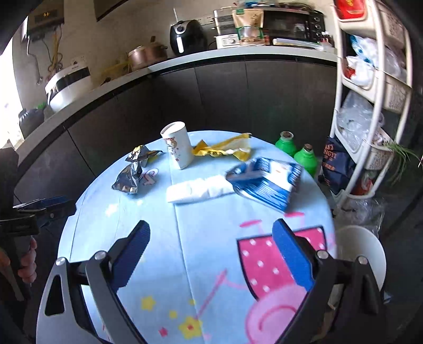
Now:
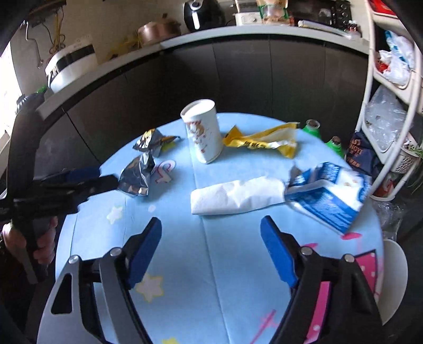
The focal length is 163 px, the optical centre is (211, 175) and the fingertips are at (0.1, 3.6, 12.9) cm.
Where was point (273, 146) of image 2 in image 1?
[229, 153]
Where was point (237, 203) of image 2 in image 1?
[199, 193]
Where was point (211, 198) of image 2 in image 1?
[180, 191]
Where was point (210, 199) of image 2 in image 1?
[180, 192]
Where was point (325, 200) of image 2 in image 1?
[264, 186]
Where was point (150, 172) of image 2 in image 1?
[139, 177]
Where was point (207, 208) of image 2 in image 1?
[178, 198]
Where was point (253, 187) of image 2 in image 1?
[210, 182]
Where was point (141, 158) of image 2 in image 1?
[132, 166]
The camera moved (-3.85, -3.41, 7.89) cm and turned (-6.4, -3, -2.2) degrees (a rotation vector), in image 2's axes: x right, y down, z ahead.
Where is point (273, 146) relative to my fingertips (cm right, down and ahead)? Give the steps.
Same point in image 1: (229, 153)
Lens distortion: too large to triangulate
Estimated depth ≈ 22.3 cm
Right of the camera ≈ 9.0 cm
Down from the camera ≈ -4.2 cm
Offset = (right, down, depth) - fingertips = (9.0, -4.2, 22.3) - (0.1, 3.6, 12.9) = (8.9, -7.8, 9.4) cm
Between the fingers? no
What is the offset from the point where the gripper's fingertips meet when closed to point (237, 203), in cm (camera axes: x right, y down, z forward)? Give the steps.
Same point in image 1: (199, 193)
Lens distortion: small
With the camera's turn undone = (199, 193) rotated by (6.4, 3, 2.2) degrees = (207, 174)
Disparity in x = 207 - 237 = -30 px
Pixels from centre = 207 - 211 = -4 px
Depth = (focal length × move right - pixels from centre × move ahead) / disparity = (163 × (-3.85) - (-4) × 7.89) / (-30) = (-627.55 - (-31.56)) / (-30) = -595.99 / (-30) = 19.9 cm
Right of the camera = (x - centre x) × depth / focal length = (237 - 211) × 19.9 / 163 = 3.2 cm
Down from the camera = (y - centre y) × depth / focal length = (203 - 175) × 19.9 / 163 = 3.4 cm
Offset = (right, down, depth) - fingertips = (3.2, 3.4, 19.9) - (0.1, 3.6, 12.9) = (3.1, -0.2, 7.0) cm
Between the fingers? no
